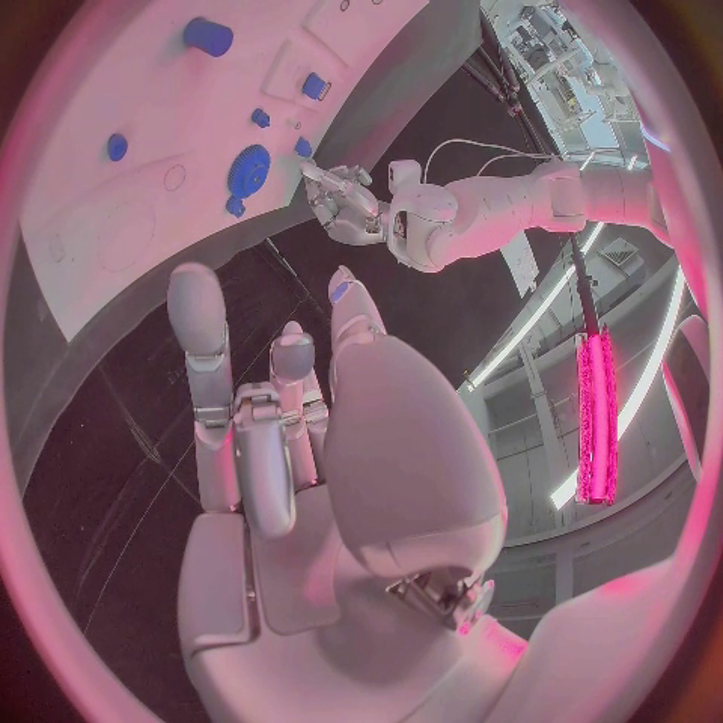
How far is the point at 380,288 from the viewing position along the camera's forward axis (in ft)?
3.211

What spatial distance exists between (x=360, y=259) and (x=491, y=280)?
0.738 metres

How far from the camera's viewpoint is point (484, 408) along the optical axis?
108.02 inches

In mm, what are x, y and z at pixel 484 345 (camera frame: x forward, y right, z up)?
(1050, 762, 70)

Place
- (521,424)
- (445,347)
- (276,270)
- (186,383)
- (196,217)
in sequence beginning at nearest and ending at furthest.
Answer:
(196,217), (186,383), (276,270), (445,347), (521,424)

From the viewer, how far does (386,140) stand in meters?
0.485

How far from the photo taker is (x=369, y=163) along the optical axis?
545mm

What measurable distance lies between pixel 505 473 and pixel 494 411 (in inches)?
31.73

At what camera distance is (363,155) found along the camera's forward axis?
0.462m

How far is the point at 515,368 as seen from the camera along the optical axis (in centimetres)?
267.3

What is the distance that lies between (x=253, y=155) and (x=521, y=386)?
3585 mm

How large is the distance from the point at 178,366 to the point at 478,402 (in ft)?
10.477

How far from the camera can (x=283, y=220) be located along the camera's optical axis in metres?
0.399

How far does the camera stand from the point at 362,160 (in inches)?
18.99

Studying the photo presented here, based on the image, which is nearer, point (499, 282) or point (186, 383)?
point (186, 383)

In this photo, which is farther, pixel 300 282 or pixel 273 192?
pixel 300 282

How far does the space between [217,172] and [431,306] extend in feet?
3.312

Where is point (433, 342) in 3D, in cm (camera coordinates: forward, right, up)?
(104.8, 42.4, 7.7)

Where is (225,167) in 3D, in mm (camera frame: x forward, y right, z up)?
(164, -147, 176)

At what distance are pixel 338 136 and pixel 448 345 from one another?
97.2 centimetres

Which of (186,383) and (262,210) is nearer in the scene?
(262,210)

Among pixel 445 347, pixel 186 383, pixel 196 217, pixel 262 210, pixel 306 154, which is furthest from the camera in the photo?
pixel 445 347

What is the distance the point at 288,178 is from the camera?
292mm
